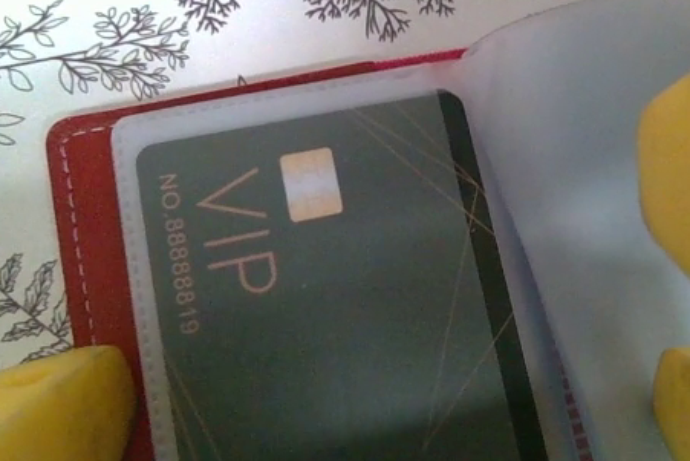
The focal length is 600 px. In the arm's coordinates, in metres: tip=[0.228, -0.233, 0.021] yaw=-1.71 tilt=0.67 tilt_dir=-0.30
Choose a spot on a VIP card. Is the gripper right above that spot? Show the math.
VIP card: pixel (320, 305)
Where the gripper would land: (412, 370)
Error right in the image: about -0.015 m
Error up in the image: about 0.011 m
Image right, in the arm's axes = (cos(yaw), sin(yaw)) = (cos(-1.71), sin(-1.71)) = (-0.139, -0.990)
Image up, in the arm's axes = (-sin(yaw), cos(yaw)) = (0.990, -0.139)
Move = error right * image right + error up * image up = -0.015 * (-0.139, -0.990) + 0.011 * (0.990, -0.139) = (0.013, 0.013) m
Goal = tip + move = (0.228, -0.233) + (0.013, 0.013) = (0.241, -0.220) m
Length of the move = sqrt(0.013^2 + 0.013^2) = 0.018 m
Lined up (within 0.02 m)? 0.018 < 0.02, so yes
